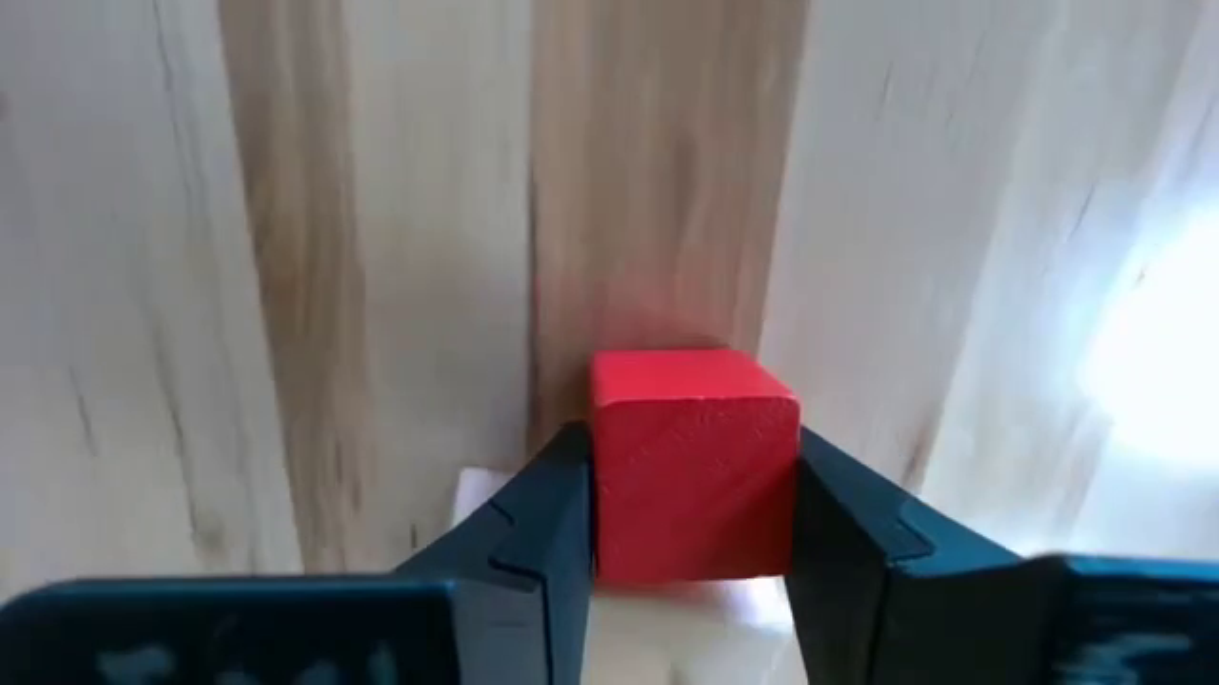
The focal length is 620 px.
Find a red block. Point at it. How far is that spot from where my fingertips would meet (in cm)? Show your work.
Where the fingertips would meet: pixel (682, 449), depth ≈ 10.9 cm
Red block: pixel (696, 415), depth ≈ 8.7 cm
Forward = object depth - fingertip depth = 8.7 - 10.9 = -2.2 cm
Right of the fingertips ≈ 0.0 cm
Down from the fingertips ≈ -0.8 cm
Total distance = sqrt(forward^2 + right^2 + down^2) = sqrt((-2.2)^2 + 0.0^2 + (-0.8)^2) = 2.3 cm
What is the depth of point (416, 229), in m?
0.10
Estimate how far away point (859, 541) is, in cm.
6.8
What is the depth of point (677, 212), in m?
0.11
